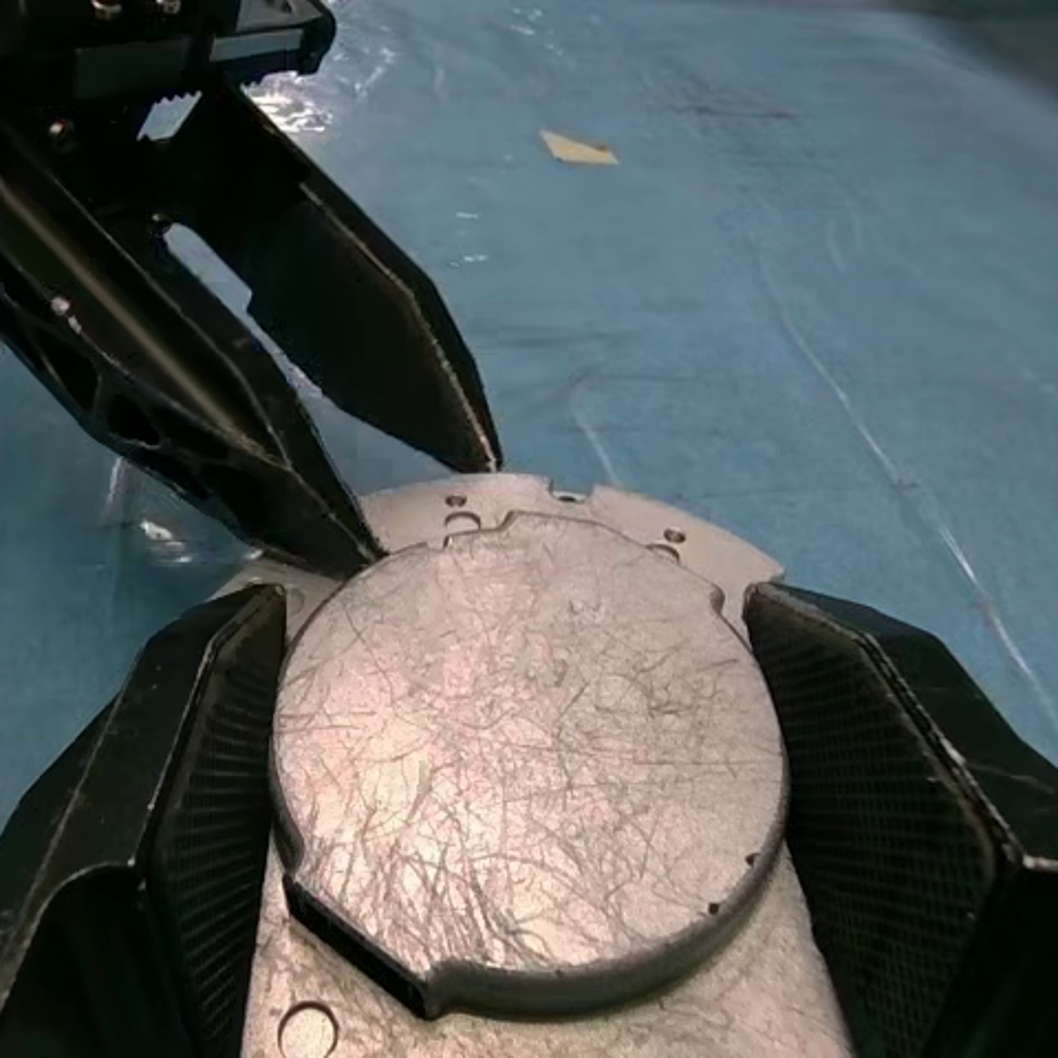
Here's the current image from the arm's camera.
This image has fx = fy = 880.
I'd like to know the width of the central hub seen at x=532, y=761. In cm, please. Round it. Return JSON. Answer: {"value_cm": 5}
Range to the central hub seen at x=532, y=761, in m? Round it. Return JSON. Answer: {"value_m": 0.08}
